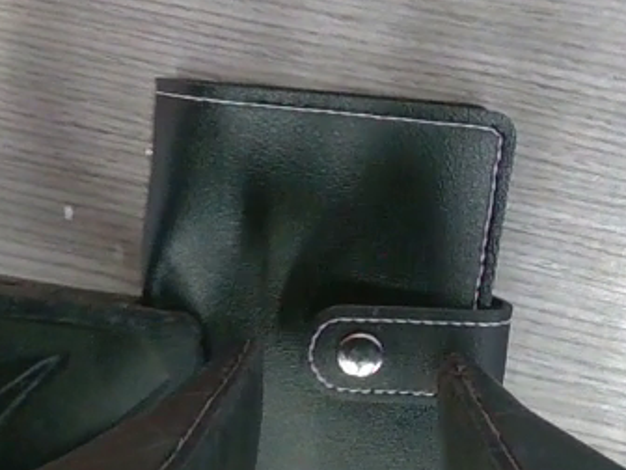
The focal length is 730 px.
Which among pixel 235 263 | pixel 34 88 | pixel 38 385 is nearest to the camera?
pixel 38 385

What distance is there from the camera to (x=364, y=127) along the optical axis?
145mm

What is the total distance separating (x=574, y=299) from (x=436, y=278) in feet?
0.123

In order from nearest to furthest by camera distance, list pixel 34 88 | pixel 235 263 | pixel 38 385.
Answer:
pixel 38 385 < pixel 235 263 < pixel 34 88

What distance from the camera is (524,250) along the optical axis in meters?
0.163

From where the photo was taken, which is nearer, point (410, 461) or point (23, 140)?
point (410, 461)

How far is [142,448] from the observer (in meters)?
0.091

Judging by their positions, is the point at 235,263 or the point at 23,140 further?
the point at 23,140

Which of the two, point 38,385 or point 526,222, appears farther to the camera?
point 526,222

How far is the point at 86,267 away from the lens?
181 millimetres

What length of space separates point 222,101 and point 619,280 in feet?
0.312

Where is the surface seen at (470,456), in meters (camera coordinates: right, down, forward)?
(0.023, 0.032, 0.104)

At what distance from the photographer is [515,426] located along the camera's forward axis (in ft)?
0.322

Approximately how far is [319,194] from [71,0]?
0.075 metres

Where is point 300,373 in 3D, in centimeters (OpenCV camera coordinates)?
(-0.2, 3.0, 15.7)

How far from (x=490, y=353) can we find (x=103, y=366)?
0.256 feet

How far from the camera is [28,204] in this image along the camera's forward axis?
0.594 feet

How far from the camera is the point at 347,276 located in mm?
152

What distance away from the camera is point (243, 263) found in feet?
0.510

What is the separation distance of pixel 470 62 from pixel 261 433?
0.093 metres

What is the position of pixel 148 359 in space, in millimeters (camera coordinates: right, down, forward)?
(-34, 26, 151)

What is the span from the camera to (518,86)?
15.8 cm

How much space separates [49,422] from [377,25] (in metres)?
0.105
